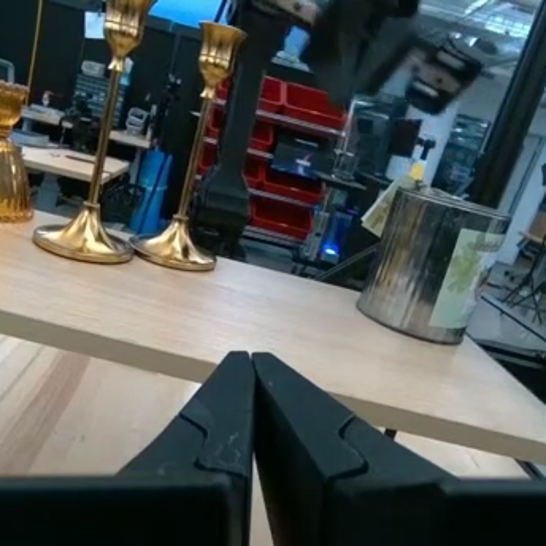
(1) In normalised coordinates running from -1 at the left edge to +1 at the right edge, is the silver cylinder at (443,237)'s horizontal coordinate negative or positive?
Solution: Positive
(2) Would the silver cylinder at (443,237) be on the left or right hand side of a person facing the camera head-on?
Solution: Left
